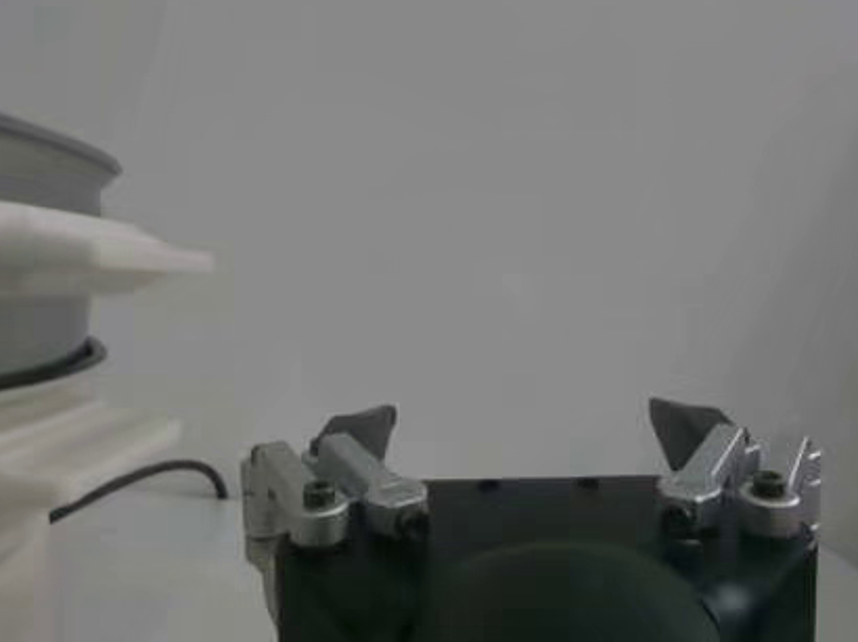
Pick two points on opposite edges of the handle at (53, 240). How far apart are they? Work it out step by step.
Physical span ≈ 2.2 cm
Edges: (50, 296), (56, 210)
Apparent span = √((56 − 50)² + (296 − 210)²) = 86 px
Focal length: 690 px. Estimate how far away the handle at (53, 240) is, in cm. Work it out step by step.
Depth = focal length × physical span ÷ apparent span = 690 × 2.2 ÷ 86 = 17.7 cm
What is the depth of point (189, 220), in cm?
53.7
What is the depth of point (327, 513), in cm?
14.4
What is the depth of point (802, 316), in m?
0.626
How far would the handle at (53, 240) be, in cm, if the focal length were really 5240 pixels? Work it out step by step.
Depth = focal length × physical span ÷ apparent span = 5240 × 2.2 ÷ 86 = 134.0 cm
